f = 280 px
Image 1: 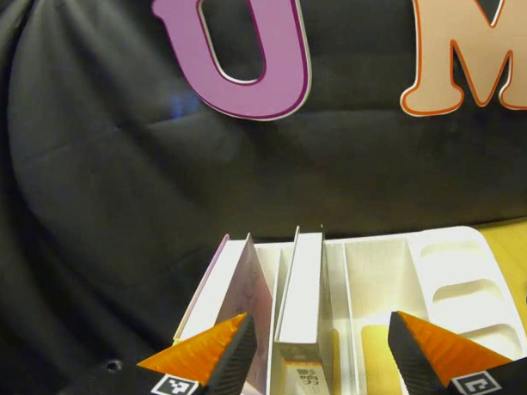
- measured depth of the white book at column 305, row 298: 19.0 cm
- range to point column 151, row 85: 38.6 cm
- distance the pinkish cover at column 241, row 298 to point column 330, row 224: 31.3 cm
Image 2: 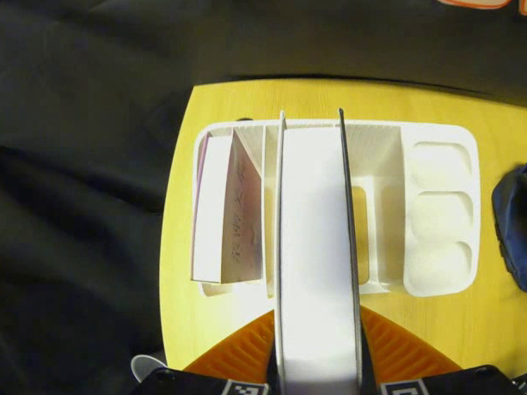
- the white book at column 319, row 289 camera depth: 9.9 cm
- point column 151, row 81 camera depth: 43.0 cm
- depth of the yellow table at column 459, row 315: 33.8 cm
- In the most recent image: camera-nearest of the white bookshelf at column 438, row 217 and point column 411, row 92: The white bookshelf at column 438, row 217
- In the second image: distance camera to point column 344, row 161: 12.2 cm
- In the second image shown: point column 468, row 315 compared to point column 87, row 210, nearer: Point column 468, row 315
